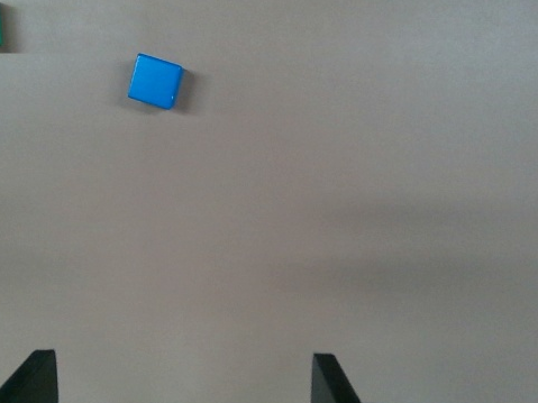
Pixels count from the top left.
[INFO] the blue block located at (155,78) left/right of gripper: left
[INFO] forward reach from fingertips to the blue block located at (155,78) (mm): 336
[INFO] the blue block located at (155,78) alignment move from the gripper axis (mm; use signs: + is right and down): -54, -163
